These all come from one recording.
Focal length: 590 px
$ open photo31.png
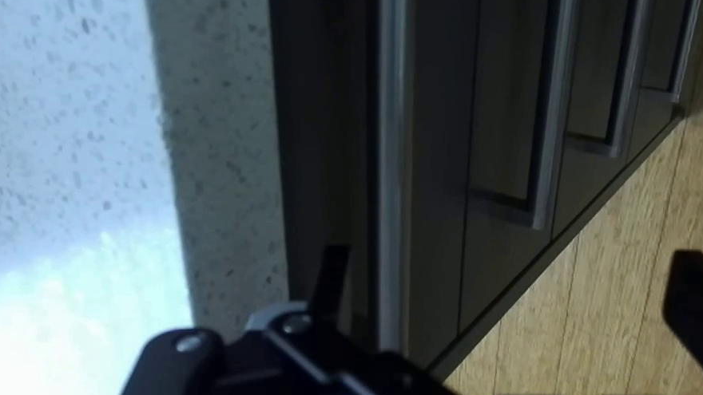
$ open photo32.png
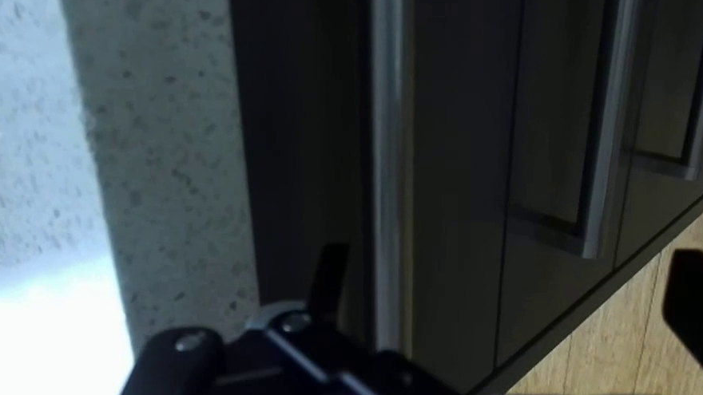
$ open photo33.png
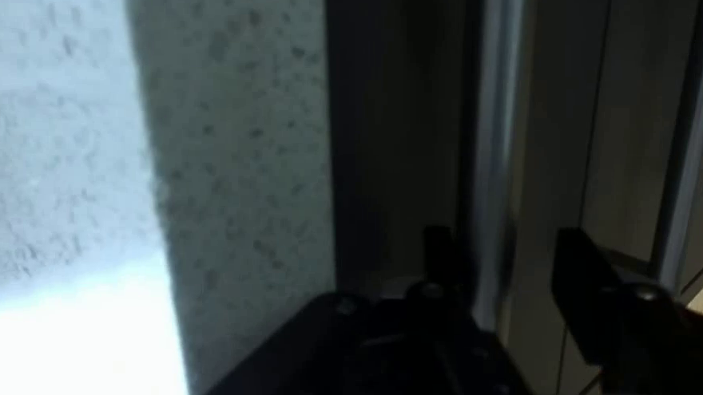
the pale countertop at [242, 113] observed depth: 10.0 cm
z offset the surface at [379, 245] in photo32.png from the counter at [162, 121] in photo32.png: 4.8 cm
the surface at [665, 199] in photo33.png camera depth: 26.0 cm
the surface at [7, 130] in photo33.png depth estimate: 15.4 cm
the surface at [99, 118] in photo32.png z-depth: 12.4 cm
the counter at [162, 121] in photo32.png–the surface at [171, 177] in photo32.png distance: 1.3 cm
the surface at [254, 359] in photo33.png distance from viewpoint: 10.4 cm
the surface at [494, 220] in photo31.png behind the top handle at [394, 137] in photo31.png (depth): 16.4 cm
